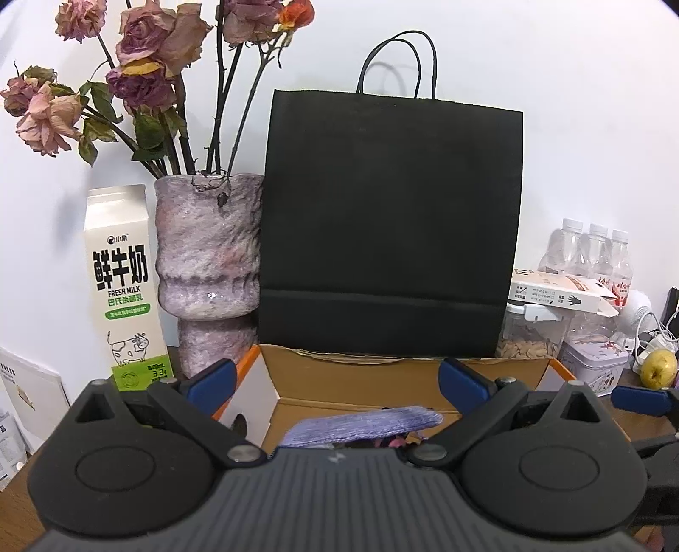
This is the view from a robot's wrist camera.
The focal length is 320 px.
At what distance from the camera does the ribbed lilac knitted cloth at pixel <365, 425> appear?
0.176 metres

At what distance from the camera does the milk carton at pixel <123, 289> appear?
0.266 metres

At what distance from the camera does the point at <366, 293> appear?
0.304 metres

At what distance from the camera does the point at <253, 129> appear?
0.367 metres

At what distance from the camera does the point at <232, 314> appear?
0.308 metres

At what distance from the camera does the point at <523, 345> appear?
0.326 metres

